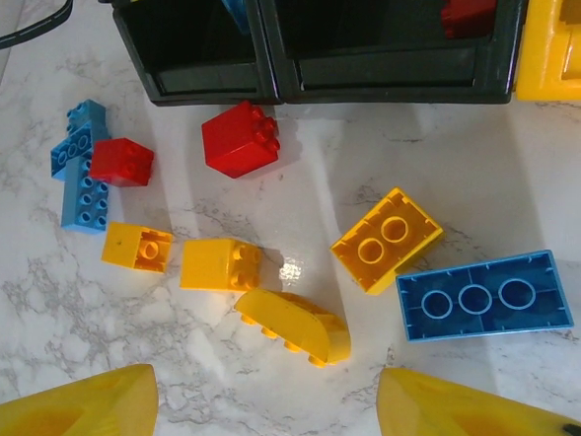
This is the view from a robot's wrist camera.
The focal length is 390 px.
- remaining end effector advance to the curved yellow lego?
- 95 millimeters
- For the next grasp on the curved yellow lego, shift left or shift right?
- right
